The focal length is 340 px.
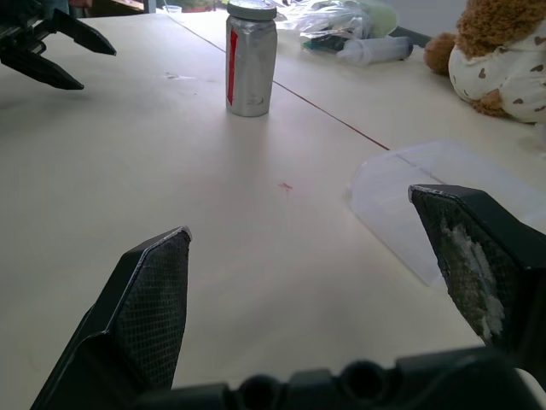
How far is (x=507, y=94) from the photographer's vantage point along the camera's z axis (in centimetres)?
39.8

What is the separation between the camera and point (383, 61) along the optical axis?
0.576 m

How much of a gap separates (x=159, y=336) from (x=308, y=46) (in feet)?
1.915

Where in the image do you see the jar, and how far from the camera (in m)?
[252, 60], 0.325 m

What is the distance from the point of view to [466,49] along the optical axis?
41.6 centimetres

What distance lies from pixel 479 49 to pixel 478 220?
1.438ft

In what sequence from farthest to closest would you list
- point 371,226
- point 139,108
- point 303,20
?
point 303,20 → point 139,108 → point 371,226

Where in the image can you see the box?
(391, 198)

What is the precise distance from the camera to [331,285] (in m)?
0.200

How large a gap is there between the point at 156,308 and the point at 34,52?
13.77 inches

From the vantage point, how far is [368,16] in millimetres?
605

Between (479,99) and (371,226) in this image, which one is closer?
(371,226)

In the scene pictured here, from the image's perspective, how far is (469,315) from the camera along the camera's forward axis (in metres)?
0.073

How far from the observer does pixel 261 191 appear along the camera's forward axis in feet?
0.870

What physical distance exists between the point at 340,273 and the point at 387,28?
551 mm

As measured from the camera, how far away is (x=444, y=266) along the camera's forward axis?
0.273ft

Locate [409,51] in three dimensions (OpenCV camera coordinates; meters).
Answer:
(0.244, -0.269, 0.589)

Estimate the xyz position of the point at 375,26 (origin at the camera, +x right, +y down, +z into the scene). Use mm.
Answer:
(191, -322, 606)
